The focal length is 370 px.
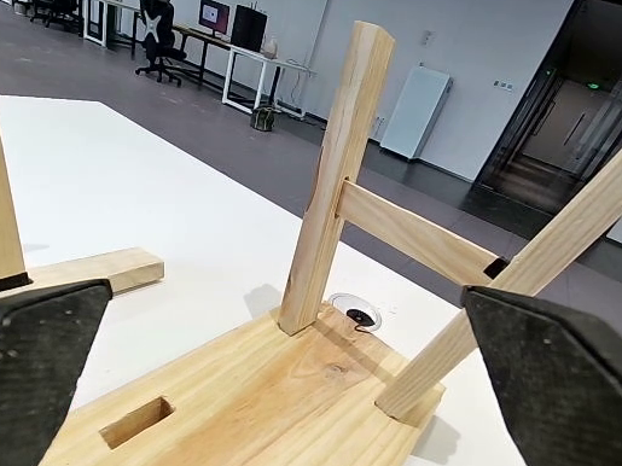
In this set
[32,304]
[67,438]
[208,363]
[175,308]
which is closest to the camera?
[32,304]

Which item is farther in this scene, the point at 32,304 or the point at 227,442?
the point at 227,442

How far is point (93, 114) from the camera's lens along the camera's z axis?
26.62 inches

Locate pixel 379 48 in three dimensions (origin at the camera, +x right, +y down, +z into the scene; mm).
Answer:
(41, -110, 234)

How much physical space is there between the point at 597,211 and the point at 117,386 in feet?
0.889

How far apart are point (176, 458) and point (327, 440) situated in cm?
8.6

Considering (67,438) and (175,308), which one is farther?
(175,308)

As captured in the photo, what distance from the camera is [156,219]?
0.412m

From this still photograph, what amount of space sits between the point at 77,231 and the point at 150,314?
0.445 feet

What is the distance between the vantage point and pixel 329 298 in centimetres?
38.6

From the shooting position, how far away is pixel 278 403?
217mm

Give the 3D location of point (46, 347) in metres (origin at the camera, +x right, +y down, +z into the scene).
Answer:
(-0.050, 0.022, 0.065)

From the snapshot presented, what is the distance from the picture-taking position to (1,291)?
220 millimetres

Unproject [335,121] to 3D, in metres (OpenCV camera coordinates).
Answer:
(0.015, -0.072, 0.247)

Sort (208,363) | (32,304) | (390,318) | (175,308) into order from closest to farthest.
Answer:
(32,304) < (208,363) < (175,308) < (390,318)

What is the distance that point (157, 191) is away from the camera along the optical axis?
0.477 m

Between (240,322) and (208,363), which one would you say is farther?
(240,322)

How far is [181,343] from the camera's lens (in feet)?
0.849

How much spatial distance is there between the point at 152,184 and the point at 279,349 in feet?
1.101

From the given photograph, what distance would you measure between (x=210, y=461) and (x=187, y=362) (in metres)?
0.066

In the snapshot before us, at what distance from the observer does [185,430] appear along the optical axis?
18.2cm

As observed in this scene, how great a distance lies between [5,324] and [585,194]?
21.6 centimetres

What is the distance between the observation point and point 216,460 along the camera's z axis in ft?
0.569
